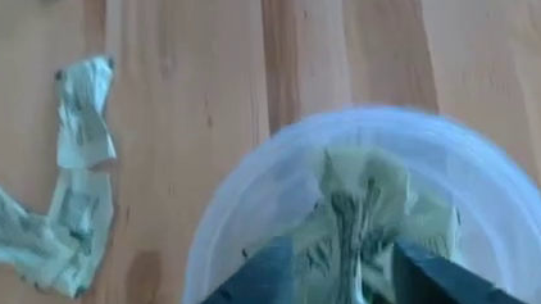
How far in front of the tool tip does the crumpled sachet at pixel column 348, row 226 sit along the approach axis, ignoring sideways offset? Roughly 17 millimetres ahead of the tips.
